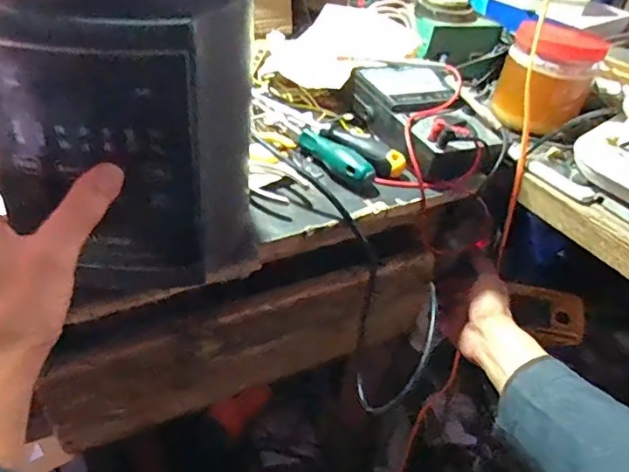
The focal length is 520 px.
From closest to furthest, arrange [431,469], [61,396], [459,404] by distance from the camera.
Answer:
1. [61,396]
2. [459,404]
3. [431,469]

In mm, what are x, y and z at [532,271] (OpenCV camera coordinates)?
(345, 55, 852)

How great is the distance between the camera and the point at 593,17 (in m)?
0.768

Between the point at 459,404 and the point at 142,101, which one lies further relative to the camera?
the point at 459,404

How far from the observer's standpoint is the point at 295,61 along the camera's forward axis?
62.8 centimetres

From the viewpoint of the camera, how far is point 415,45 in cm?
64.3

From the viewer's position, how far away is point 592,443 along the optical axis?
17.06 inches

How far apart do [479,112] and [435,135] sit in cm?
8.3

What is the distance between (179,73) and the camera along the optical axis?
26.7cm

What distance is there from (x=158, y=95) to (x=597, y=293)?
0.753 metres

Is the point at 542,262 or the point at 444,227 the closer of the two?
the point at 444,227

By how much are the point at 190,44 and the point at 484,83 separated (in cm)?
52.5

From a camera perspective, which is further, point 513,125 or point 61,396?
point 513,125

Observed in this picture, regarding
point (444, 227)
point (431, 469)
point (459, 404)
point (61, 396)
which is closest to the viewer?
point (61, 396)

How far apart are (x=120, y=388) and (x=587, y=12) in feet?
2.588

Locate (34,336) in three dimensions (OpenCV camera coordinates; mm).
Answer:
(-150, 53, 267)

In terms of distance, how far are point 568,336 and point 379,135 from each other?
481mm

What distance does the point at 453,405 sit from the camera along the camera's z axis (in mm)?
779

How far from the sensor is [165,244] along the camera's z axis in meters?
0.344

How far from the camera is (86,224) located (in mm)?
287

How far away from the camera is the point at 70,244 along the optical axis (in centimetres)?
28.1

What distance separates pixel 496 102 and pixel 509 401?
33.5 cm

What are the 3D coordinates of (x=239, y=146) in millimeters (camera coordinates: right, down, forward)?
(-57, -68, 381)
